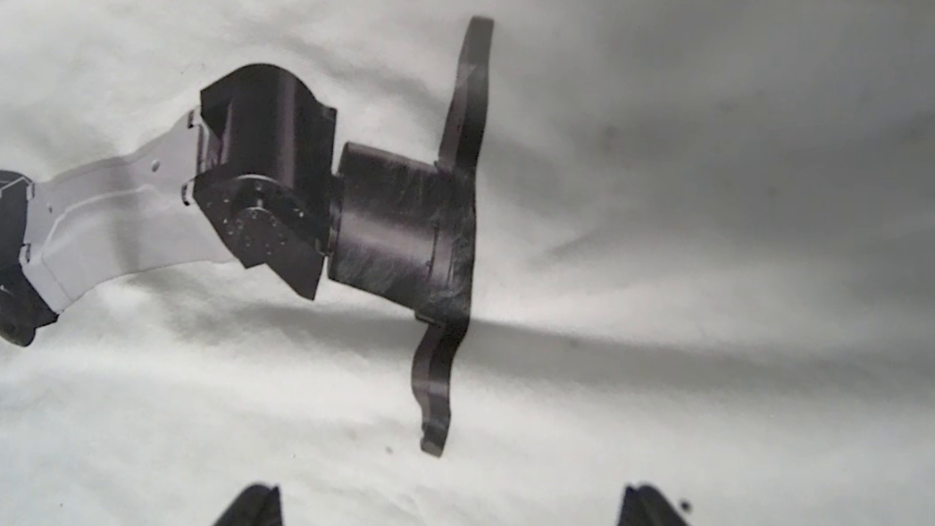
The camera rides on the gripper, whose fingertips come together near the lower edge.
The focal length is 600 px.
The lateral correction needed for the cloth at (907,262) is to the right.
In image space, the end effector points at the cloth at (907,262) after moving up.
